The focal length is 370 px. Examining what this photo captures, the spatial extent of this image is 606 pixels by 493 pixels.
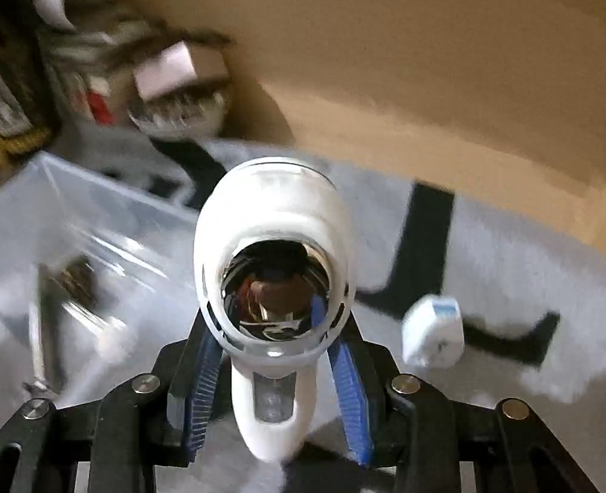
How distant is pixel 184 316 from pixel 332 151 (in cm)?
25.4

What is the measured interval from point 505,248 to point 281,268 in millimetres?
260

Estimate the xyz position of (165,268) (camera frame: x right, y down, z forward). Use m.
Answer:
(-0.094, 0.016, 0.243)

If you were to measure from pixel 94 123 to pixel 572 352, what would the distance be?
0.493 m

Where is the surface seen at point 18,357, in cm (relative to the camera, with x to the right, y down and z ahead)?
(-19.4, 8.1, 19.3)

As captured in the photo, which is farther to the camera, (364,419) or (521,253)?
(521,253)

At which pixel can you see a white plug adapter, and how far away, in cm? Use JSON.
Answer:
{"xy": [432, 331], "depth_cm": 20.2}

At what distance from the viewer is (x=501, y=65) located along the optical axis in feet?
0.909

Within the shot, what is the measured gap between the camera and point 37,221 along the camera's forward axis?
23.4 centimetres

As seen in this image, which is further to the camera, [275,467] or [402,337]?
[402,337]

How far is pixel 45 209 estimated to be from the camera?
23.9 cm

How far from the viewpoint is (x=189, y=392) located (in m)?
0.076

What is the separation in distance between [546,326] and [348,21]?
1.030 ft

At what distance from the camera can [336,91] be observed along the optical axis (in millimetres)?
356

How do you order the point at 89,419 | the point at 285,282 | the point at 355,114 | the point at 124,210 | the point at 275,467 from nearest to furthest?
the point at 89,419, the point at 285,282, the point at 275,467, the point at 124,210, the point at 355,114

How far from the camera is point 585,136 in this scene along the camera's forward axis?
0.280 m

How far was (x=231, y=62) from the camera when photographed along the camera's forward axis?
368 mm

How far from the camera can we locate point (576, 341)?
227 mm
